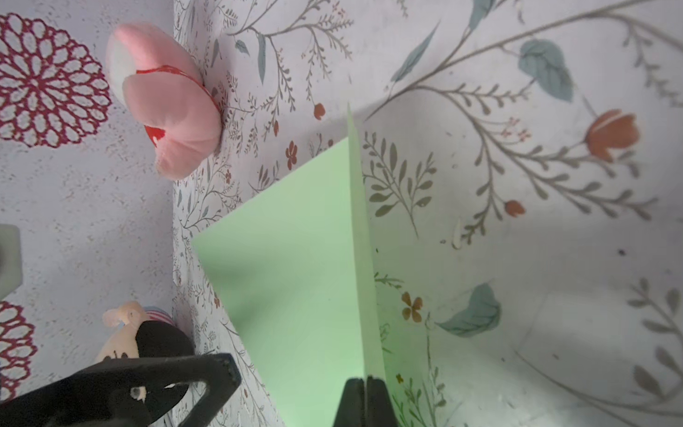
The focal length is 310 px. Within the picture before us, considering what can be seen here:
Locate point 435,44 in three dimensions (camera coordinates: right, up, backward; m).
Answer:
(0.037, 0.062, -0.121)

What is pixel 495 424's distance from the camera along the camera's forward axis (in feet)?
0.330

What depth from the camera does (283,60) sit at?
224 millimetres

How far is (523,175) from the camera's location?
0.094m

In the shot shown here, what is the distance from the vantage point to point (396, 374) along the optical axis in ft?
0.448

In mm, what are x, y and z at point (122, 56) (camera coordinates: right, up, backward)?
(-211, 142, -325)

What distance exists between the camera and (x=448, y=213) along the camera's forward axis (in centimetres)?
11.6

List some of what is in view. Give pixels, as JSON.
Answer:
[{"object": "paper plane", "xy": [295, 296]}]

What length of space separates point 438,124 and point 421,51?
1.21 inches

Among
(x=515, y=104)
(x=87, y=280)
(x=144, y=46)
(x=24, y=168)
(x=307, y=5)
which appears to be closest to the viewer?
(x=515, y=104)

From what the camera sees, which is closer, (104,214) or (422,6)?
(422,6)

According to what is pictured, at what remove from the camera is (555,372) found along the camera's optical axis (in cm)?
8.6

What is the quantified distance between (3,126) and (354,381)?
62.7 cm

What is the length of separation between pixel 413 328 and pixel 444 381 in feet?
0.072

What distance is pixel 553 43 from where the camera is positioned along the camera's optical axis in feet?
0.287

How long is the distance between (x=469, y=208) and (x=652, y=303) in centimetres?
5.4

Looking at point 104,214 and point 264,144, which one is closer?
point 264,144

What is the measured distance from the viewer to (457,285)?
0.113 m
